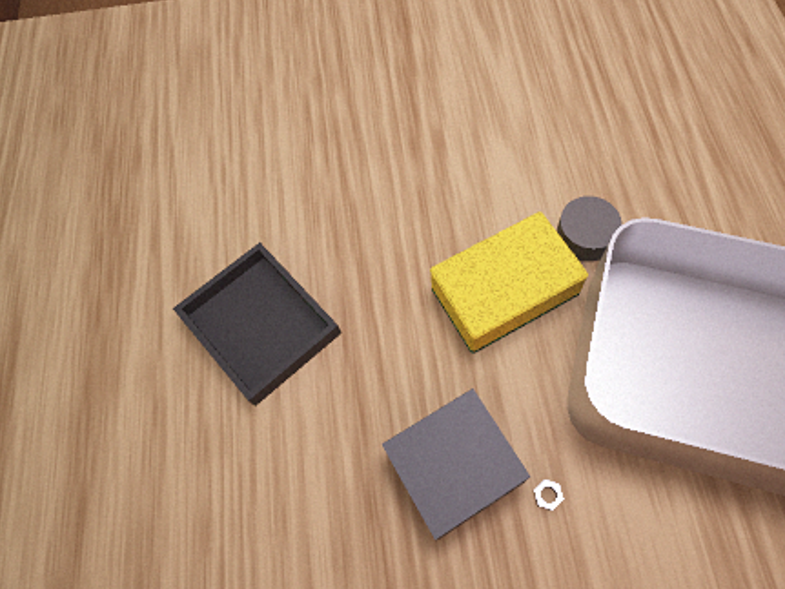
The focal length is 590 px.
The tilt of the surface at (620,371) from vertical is 90 degrees.
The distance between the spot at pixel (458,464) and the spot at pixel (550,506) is 8 cm.
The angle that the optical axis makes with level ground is 65 degrees.
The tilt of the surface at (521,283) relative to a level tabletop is 0 degrees.
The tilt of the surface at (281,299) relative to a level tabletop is 0 degrees.
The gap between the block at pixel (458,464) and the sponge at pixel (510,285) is 4 cm.
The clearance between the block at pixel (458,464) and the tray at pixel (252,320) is 10 cm.
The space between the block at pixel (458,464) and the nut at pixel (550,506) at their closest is 1 cm.
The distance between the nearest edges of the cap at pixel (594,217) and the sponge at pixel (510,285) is 1 cm.
